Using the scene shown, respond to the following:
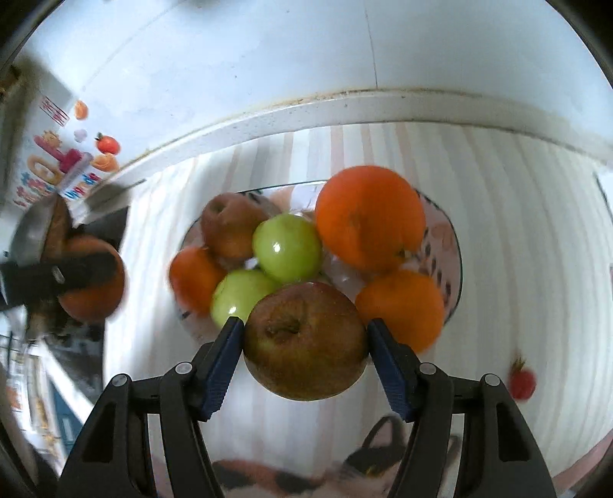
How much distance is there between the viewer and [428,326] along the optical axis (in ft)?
0.420

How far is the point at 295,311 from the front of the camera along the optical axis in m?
0.107

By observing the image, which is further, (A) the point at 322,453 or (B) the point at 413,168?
(B) the point at 413,168

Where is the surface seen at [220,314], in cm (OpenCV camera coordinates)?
(-6.4, 4.1, 16.8)

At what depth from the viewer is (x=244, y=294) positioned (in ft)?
0.539

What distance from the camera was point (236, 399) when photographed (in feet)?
0.665

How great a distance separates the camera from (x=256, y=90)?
0.237 m

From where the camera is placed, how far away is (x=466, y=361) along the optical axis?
15.8cm

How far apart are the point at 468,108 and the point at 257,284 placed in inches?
12.90

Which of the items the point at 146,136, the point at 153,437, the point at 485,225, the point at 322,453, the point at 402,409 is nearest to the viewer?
the point at 402,409

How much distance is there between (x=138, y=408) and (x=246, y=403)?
0.168 m

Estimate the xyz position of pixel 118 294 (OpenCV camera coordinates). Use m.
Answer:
(-0.109, 0.019, 0.106)

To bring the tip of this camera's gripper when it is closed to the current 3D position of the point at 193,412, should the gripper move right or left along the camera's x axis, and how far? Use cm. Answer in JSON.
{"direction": "left", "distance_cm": 3.7}

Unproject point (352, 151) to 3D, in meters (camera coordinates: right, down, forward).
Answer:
(0.057, -0.129, 0.255)

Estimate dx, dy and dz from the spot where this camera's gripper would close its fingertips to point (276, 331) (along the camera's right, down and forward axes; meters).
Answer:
(-0.014, -0.004, -0.025)

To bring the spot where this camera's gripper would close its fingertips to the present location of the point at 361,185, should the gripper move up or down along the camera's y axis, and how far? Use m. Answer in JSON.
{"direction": "up", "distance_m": 0.085}

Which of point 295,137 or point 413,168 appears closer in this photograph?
point 413,168

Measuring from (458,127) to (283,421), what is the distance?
1.304 ft

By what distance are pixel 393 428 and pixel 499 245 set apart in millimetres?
200

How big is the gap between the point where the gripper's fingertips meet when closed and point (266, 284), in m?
0.056

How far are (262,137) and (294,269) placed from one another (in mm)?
228

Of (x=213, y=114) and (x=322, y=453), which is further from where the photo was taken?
(x=213, y=114)

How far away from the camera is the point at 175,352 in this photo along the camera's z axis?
238 mm

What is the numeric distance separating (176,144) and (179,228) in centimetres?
14.7

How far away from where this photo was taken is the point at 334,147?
0.264 meters

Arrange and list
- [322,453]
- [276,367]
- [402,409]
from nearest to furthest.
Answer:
1. [402,409]
2. [276,367]
3. [322,453]

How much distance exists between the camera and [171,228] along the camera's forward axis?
300 millimetres
